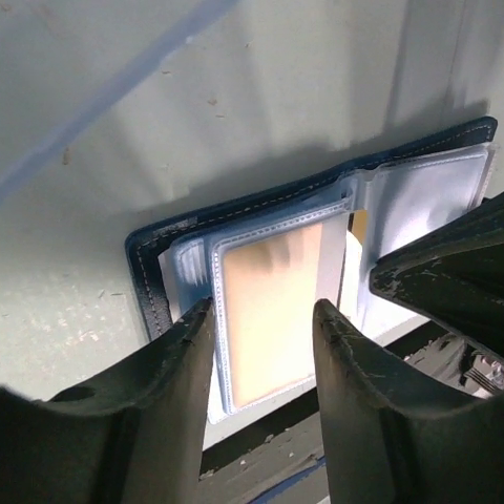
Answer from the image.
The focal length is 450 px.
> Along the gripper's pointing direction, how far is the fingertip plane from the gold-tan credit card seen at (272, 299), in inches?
0.5 inches
